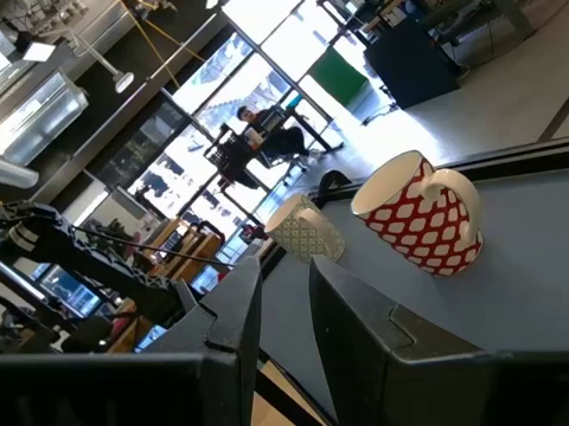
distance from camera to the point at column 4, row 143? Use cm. 307.6 centimeters.
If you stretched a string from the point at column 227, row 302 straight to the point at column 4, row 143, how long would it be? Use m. 3.862 meters.
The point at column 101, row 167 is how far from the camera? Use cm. 382.7 centimeters.
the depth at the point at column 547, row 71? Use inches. 88.6 inches.
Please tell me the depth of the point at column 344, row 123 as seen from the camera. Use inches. 151.2 inches.
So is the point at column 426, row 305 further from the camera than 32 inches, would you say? No.
